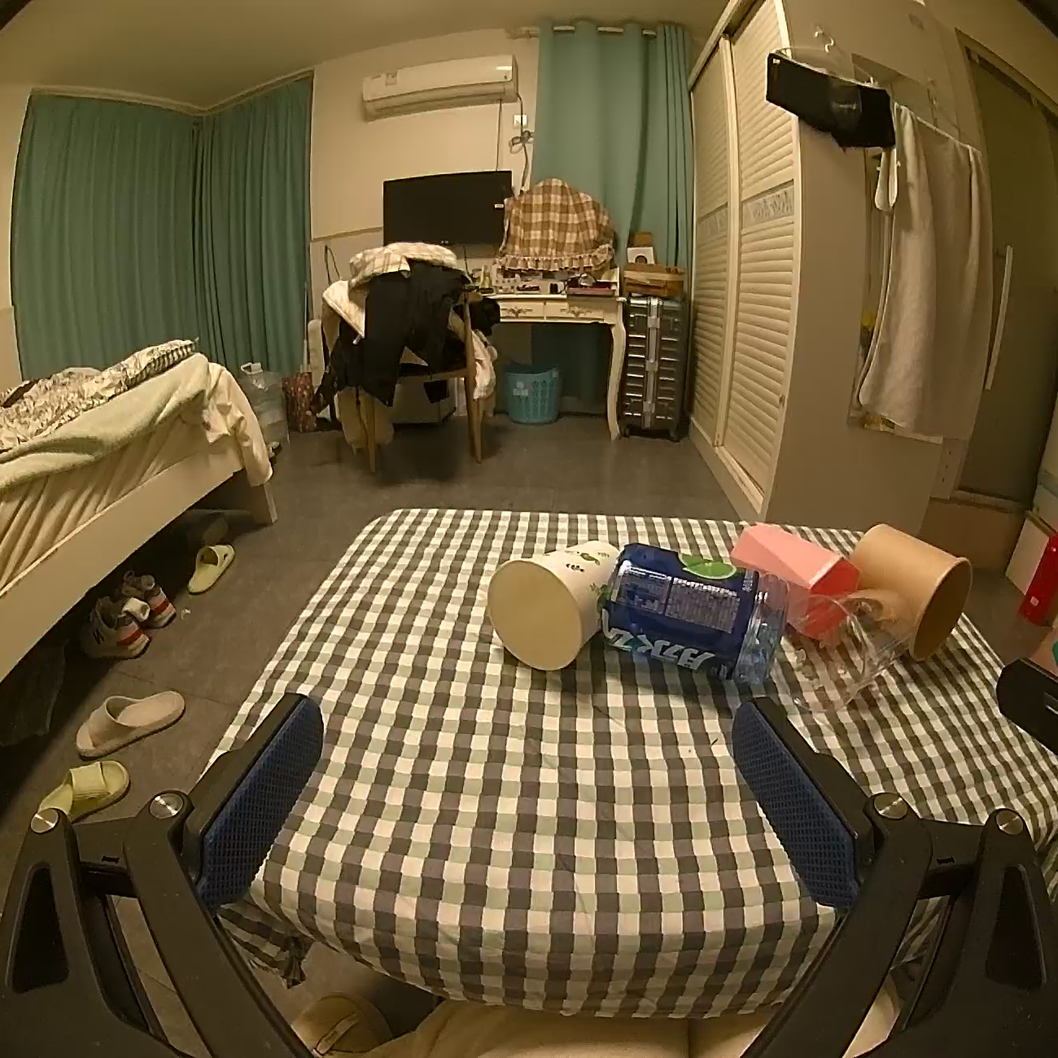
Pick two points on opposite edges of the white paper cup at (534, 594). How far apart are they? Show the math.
Physical size ≈ 7.0 cm
Opposite edges: (490, 582), (599, 612)
Size in pixels = sqrt((599 - 490)^2 + (612 - 582)^2) = 113 px
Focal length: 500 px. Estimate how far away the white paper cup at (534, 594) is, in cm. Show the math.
Distance from the camera = focal length * physical size / size in pixels = 500 * 7.0 / 113 = 31.0 cm
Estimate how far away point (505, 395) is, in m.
2.66
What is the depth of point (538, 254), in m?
2.23
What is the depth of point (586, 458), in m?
2.18
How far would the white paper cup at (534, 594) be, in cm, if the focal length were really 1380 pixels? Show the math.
Distance from the camera = focal length * physical size / size in pixels = 1380 * 7.0 / 113 = 85.5 cm
